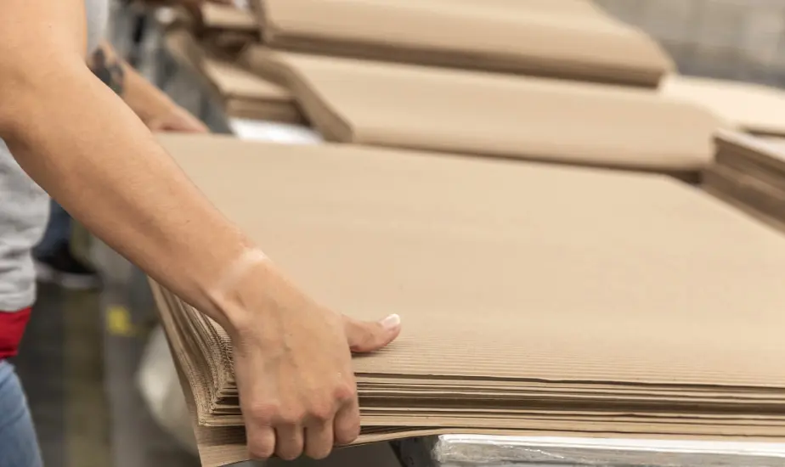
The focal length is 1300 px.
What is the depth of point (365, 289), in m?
1.571
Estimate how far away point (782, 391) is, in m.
1.514
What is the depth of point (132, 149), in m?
1.363
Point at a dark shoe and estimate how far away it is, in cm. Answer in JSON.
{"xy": [66, 271], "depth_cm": 323.4}
